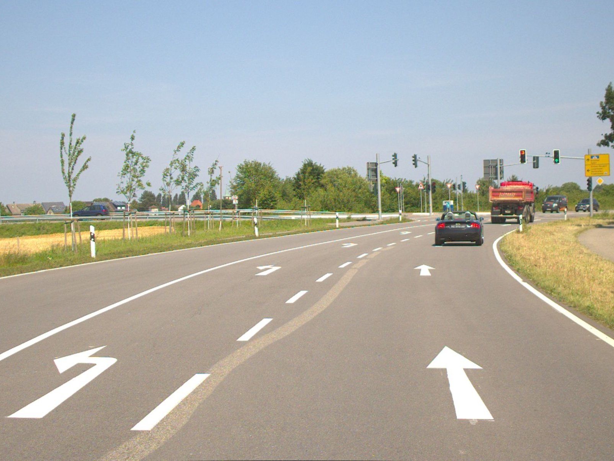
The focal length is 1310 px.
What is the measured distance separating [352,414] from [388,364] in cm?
301

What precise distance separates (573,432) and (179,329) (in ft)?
25.5

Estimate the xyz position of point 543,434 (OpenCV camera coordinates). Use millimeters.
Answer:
(1563, 1339, 8729)

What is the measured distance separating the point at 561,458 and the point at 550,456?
0.38ft

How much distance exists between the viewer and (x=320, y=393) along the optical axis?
10366 millimetres

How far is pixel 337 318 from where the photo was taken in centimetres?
1736

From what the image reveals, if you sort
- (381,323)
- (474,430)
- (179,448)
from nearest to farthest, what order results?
(179,448) < (474,430) < (381,323)

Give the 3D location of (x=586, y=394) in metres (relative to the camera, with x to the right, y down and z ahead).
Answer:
(2.22, 1.29, 10.48)

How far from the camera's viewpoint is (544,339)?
48.4ft

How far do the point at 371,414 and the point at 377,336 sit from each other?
5452 mm

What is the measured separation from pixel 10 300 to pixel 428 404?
12.1 m

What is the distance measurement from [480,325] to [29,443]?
9.14m

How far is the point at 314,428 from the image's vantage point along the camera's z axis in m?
8.75

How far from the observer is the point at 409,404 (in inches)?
389

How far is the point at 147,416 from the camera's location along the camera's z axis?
9.23 m

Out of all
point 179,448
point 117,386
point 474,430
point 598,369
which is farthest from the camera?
point 598,369

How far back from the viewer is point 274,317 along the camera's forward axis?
57.4 feet

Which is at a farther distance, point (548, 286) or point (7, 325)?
point (548, 286)

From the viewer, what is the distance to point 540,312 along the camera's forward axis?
18418 millimetres

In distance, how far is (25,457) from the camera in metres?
7.73

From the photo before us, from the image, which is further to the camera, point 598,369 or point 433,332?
point 433,332

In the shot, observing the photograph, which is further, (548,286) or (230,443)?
(548,286)

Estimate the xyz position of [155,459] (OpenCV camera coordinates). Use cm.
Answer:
(-89, 133, 771)
